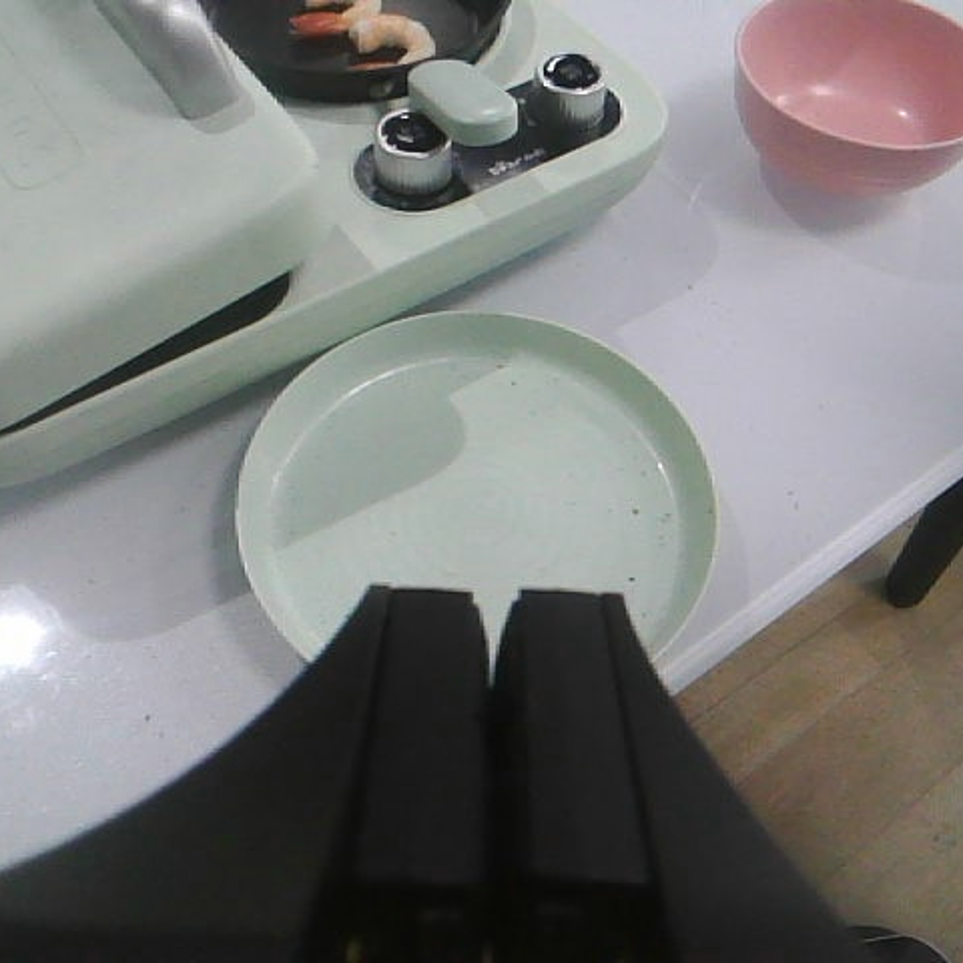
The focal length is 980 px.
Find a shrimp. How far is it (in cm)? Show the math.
Pixel: (368, 35)
Endpoints: (355, 44), (428, 33)
Apparent size = √((428 − 355)² + (44 − 33)²) = 74 px
Physical size ≈ 3.6 cm
Depth = focal length × physical size / apparent size = 980 × 3.6 / 74 = 47.7 cm
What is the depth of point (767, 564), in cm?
39.3
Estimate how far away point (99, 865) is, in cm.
6.5
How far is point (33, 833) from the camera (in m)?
0.322
